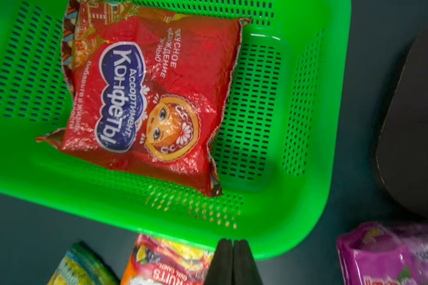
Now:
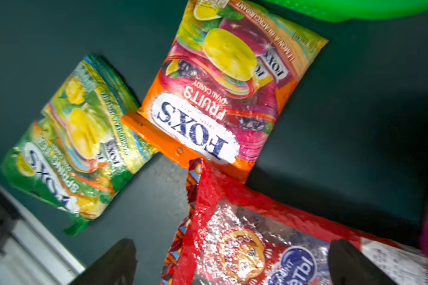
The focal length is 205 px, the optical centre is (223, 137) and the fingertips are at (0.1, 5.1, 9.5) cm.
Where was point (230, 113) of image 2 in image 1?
out of view
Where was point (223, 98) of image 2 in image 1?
[185, 275]
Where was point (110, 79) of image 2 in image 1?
[90, 266]
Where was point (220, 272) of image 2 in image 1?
out of view
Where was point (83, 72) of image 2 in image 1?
[66, 269]
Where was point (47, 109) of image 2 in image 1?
out of view
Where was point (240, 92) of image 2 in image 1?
[196, 269]
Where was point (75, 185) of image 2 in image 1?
out of view
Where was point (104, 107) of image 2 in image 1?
out of view
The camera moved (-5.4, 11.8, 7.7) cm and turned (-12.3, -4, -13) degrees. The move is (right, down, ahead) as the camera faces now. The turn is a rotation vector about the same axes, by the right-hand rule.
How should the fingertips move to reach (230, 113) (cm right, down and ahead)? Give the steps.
Same point in image 1: out of view, so can't triangulate
Estimated depth ≈ 19.1 cm
Right of the camera = (x − centre x) × depth / focal length = (230 − 223) × 19.1 / 205 = 0.7 cm
Down from the camera = (y − centre y) × depth / focal length = (113 − 137) × 19.1 / 205 = -2.2 cm
From the fingertips = (right, down, depth) − fingertips = (0.7, -2.2, 19.1) − (0.1, 5.1, 9.5) = (0.6, -7.3, 9.6) cm
If I closed now, would that point be between the fingertips? no
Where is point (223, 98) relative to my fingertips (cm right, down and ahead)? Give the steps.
Same point in image 1: (185, 275)
Lens distortion: small, but non-square pixels can throw off triangulation
Estimated depth ≈ 19.0 cm
Right of the camera ≈ 0.0 cm
Down from the camera ≈ -3.4 cm
From the fingertips = (right, down, depth) − fingertips = (0.0, -3.4, 19.0) − (0.1, 5.1, 9.5) = (-0.1, -8.5, 9.5) cm
If I closed now, would that point be between the fingertips? no
